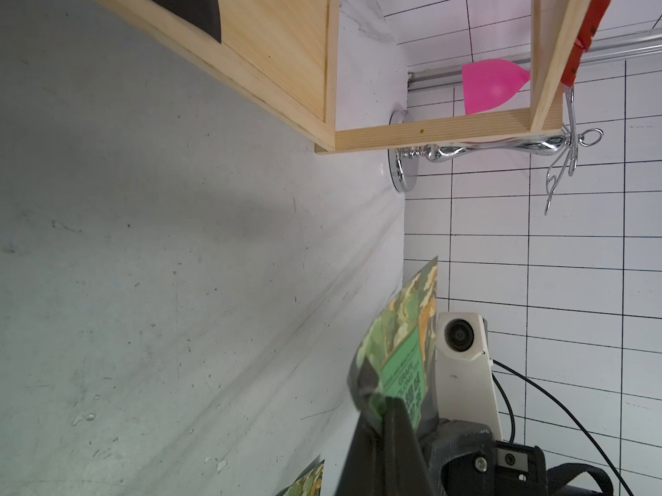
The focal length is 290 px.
Measured from the camera, point (508, 200) is 586 millimetres away.
The actual distance between the held sachet seen at (401, 344) and point (508, 200) is close to 623 millimetres.
The held sachet seen at (401, 344) has a depth from the camera of 94 millimetres.
The z-distance from the camera to point (448, 255) is 648 millimetres.
In the comparison between point (652, 262) and point (40, 173), the closer to the camera is point (40, 173).
